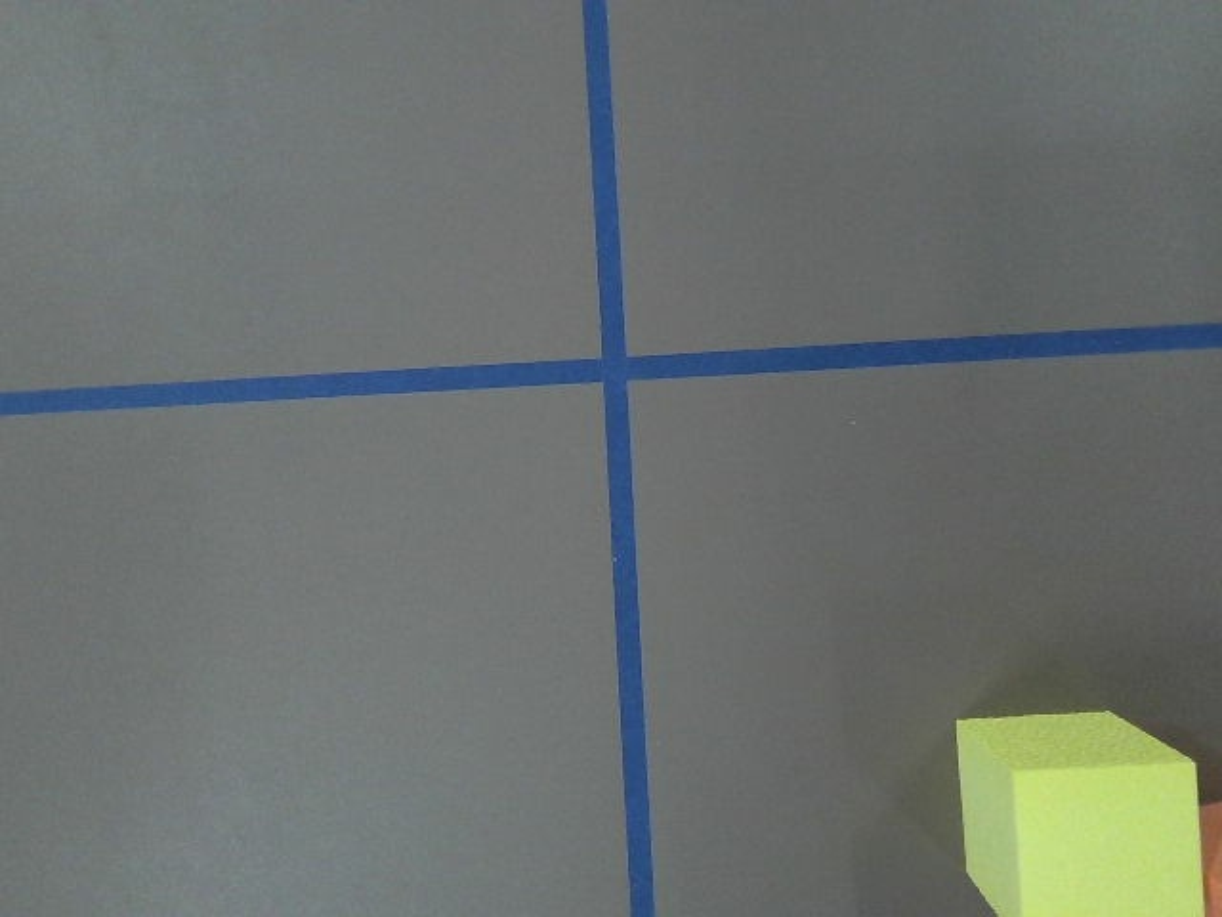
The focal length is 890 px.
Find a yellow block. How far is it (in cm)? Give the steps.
Pixel: (1079, 816)
Opposite edges: (963, 823), (1198, 811)
Apparent size = √((1198 - 963)² + (823 - 811)²) = 235 px
True size ≈ 8.2 cm
Distance from the camera = focal length · true size / apparent size = 890 · 8.2 / 235 = 31.1 cm
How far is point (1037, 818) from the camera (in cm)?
29.3
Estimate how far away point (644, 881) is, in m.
0.368
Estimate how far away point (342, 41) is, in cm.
37.9
